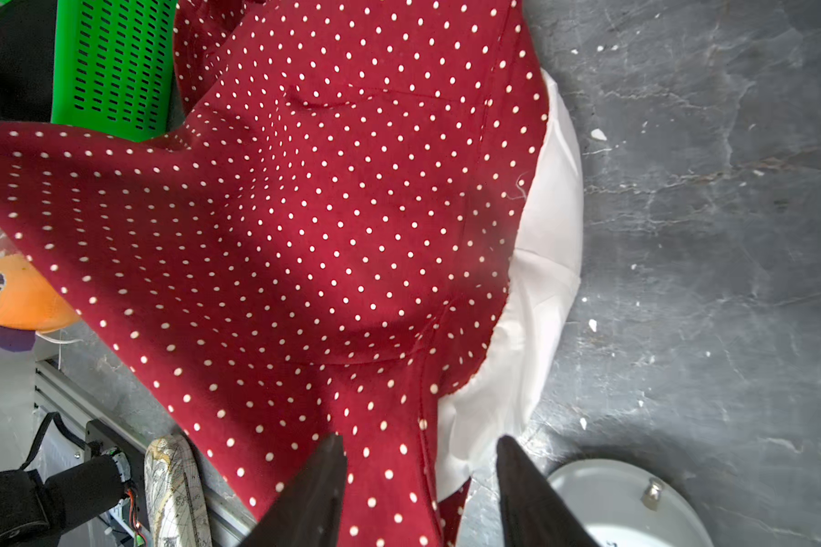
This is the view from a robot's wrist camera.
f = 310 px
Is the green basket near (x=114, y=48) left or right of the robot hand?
left

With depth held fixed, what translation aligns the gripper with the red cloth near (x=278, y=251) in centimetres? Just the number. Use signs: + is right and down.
-10.5, -0.3

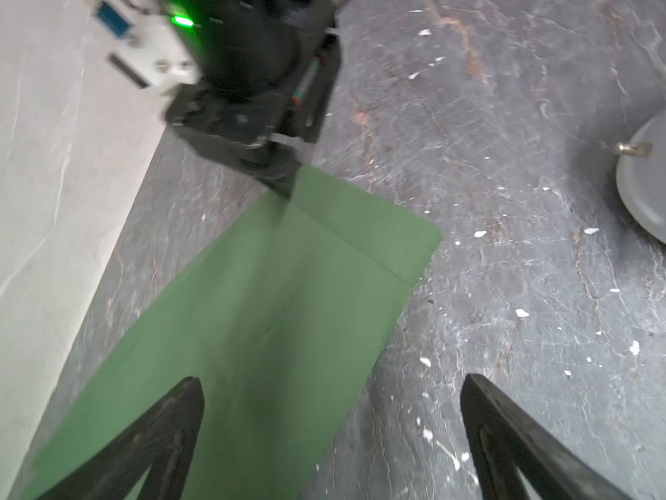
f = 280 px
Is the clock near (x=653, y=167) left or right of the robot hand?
right

